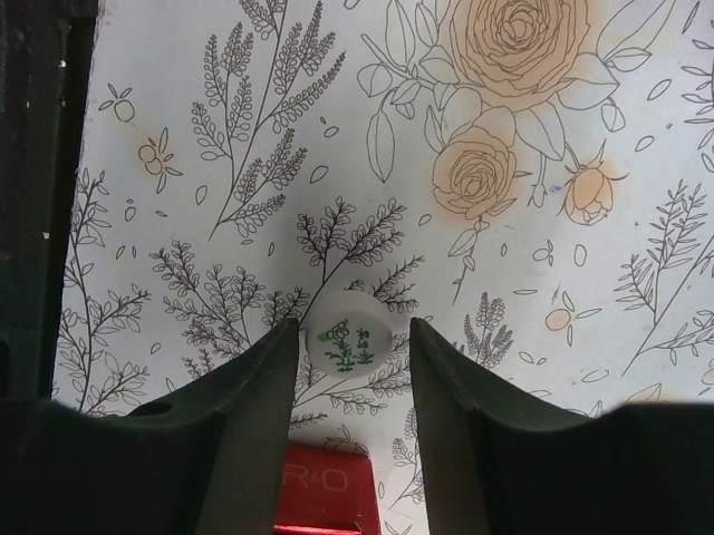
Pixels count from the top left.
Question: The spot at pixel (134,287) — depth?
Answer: It's about 147 millimeters away.

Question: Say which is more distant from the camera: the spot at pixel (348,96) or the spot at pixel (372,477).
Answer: Farther: the spot at pixel (372,477)

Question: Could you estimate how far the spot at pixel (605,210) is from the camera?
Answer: Roughly 144 millimeters from the viewpoint.

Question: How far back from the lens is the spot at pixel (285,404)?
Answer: 119 millimeters from the camera.

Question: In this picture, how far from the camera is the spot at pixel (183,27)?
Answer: I'd say 116 millimeters.

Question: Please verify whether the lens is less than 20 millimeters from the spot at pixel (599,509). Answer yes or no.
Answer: no

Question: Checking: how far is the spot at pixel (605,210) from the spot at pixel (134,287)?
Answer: Estimated: 159 millimeters.

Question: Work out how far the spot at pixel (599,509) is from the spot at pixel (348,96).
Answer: It comes to 115 millimeters.

